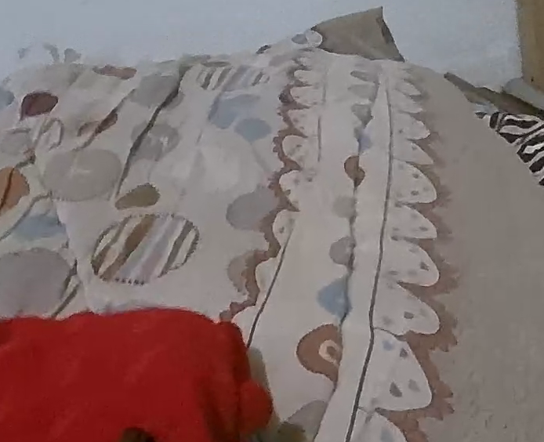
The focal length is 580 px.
Could you work out the distance between the spot at pixel (262,252) and the spot at pixel (360,119), in inches?

7.6 inches

When you look at this photo, can you tell me which of the two, the spot at pixel (262,252) or the spot at pixel (169,37), is positioned farther away from the camera that took it?

the spot at pixel (169,37)

please estimate depth for the spot at pixel (163,43)
Give it in inches.

54.0 inches

camera to the spot at pixel (203,191) distance pls
Give it in inches.

18.6 inches

What margin of depth does the spot at pixel (287,103) have over the spot at pixel (367,214), in inches?

6.1 inches

What depth does the camera see the spot at pixel (360,119) at, in inches?

20.6 inches

